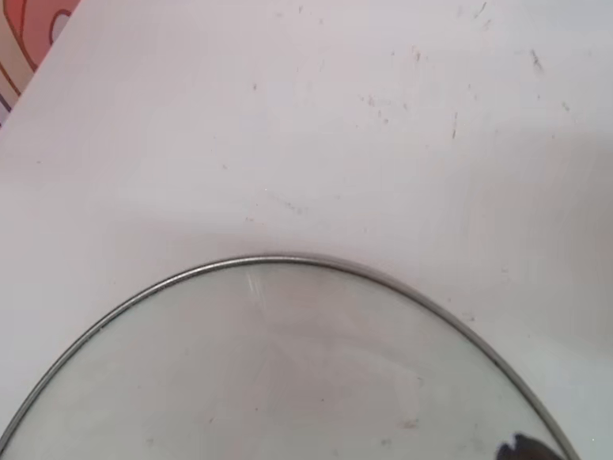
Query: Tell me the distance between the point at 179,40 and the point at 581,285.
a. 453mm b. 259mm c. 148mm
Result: b
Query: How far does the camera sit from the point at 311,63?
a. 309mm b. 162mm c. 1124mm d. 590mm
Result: a
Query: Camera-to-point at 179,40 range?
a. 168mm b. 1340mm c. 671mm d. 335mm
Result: d
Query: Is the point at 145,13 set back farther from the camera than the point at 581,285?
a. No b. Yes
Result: b
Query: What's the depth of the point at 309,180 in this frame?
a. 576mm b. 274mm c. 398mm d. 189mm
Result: b
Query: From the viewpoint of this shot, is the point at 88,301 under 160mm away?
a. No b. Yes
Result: a
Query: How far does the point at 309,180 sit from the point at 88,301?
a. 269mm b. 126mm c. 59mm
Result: b
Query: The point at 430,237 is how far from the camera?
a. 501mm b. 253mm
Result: b
